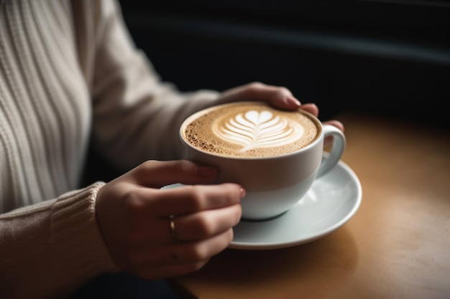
The camera is separated from the white saucer by 50.4 cm.
For the white ceramic cup, the width is 11.2 cm.
At full length, the coffee measures close to 10.8 cm.
